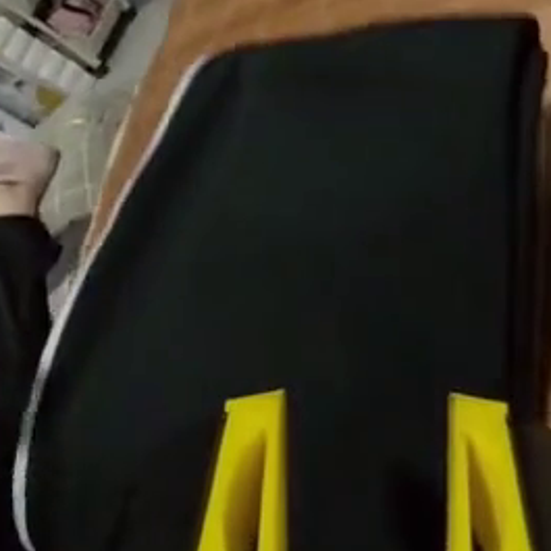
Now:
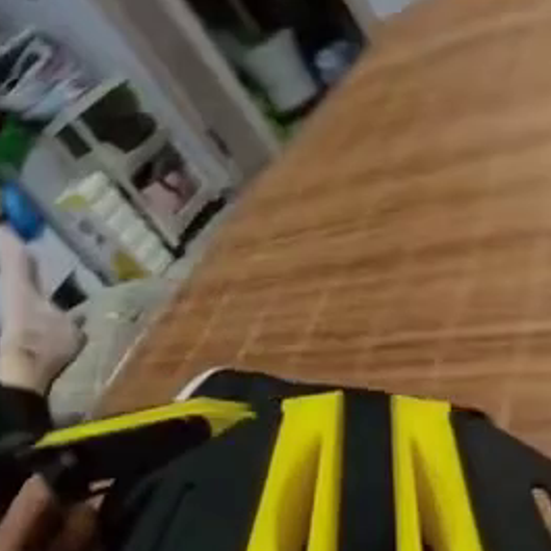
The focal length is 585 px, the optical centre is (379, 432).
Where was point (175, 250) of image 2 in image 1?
[97, 69]
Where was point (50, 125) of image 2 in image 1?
out of view
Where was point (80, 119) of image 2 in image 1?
out of view
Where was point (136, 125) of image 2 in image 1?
out of view
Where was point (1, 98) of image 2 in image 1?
out of view
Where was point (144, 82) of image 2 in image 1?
out of view
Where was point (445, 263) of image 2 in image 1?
out of view
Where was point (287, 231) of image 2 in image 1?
out of view
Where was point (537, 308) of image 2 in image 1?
out of view
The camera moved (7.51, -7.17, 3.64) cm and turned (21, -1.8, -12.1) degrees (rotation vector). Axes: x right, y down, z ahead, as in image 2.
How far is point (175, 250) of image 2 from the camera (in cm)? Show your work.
Same point in image 1: (97, 69)
Lens distortion: too large to triangulate
Depth by eye ≈ 258.1 cm
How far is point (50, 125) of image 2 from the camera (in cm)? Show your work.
Same point in image 1: out of view, so can't triangulate
Depth by eye ≈ 213.3 cm
